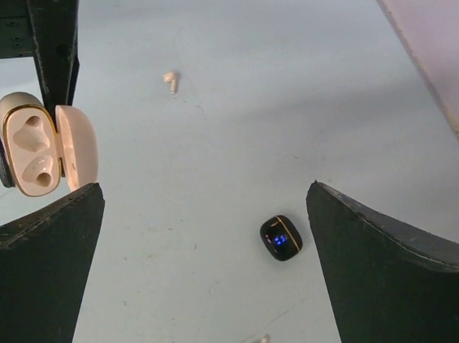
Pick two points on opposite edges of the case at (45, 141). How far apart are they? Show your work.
Actual size ≈ 4.1 cm
Edges: (5, 147), (94, 134)
Size in pixels = √((94 − 5)² + (147 − 134)²) = 90 px
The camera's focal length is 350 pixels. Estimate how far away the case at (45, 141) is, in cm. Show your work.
Depth = focal length × actual size ÷ size in pixels = 350 × 4.1 ÷ 90 = 15.9 cm
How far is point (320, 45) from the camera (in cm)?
58.2
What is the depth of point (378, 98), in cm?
56.4
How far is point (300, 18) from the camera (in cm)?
59.6
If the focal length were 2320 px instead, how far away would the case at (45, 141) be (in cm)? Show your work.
Depth = focal length × actual size ÷ size in pixels = 2320 × 4.1 ÷ 90 = 105.7 cm
